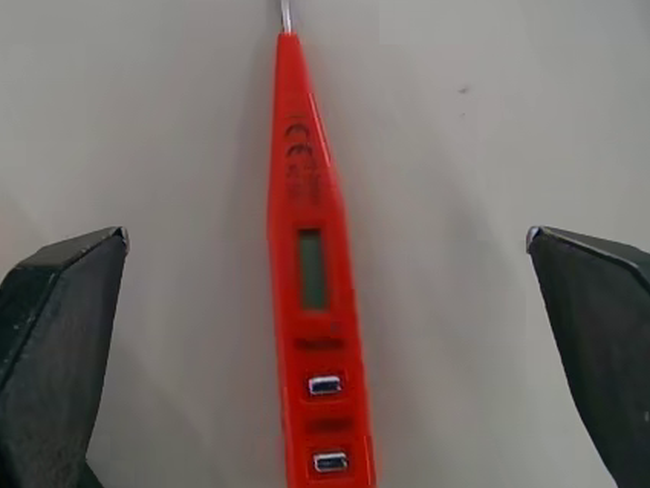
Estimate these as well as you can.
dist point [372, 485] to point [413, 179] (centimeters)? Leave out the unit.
6.0
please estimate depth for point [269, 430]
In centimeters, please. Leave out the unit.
11.6
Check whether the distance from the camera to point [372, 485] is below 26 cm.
yes
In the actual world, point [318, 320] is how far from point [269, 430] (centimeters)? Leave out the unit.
2.3
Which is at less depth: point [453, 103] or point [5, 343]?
point [5, 343]
